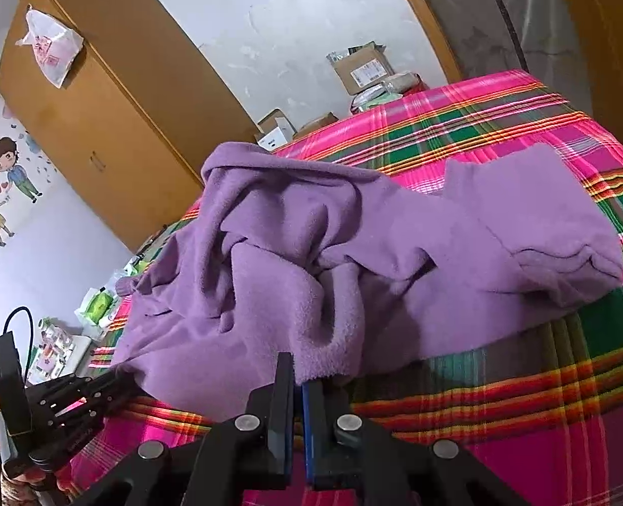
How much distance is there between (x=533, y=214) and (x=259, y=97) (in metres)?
1.502

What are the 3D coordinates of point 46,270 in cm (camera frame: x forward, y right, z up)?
(117.7, -137.3, -5.6)

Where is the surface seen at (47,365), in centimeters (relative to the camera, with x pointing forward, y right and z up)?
(87.8, -110.1, -44.2)

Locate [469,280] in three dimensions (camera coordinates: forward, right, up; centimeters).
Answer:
(15.8, 8.9, -1.4)

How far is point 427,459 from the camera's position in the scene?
2.54 inches

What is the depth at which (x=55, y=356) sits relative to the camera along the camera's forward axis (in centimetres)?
90.2

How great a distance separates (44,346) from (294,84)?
1.671 meters

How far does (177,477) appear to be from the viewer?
0.059 meters

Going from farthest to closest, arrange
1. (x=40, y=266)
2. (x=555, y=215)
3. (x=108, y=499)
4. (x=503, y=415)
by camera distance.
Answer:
(x=40, y=266)
(x=555, y=215)
(x=503, y=415)
(x=108, y=499)

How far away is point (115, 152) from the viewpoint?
3.585ft

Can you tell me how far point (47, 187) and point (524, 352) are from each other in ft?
6.351

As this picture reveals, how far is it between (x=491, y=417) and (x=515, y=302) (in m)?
0.065

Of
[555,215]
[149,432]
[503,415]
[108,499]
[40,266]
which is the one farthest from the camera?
[40,266]

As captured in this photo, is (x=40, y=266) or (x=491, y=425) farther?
(x=40, y=266)

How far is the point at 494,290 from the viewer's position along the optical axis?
15.0cm

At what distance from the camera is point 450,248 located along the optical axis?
16.4 centimetres

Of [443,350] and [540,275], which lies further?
[443,350]

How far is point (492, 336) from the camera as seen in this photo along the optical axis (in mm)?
146

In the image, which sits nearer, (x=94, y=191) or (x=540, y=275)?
(x=540, y=275)

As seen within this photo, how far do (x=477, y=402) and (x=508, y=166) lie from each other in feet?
0.568

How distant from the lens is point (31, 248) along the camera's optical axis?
1.114m

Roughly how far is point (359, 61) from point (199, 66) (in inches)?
29.53

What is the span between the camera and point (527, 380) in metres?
0.119
